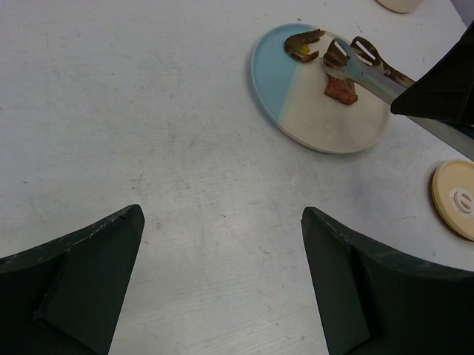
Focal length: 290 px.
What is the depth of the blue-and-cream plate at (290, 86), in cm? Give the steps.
Real span ≈ 20.4 cm
Edges: (269, 31), (358, 151)
Span in pixels = sqrt((358 - 269)^2 + (151 - 31)^2) = 149 px
Distance = focal length * real span / span in pixels = 290 * 20.4 / 149 = 39.7 cm
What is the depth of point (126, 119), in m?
0.31
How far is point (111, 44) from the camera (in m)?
0.34
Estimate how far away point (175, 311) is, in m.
0.26
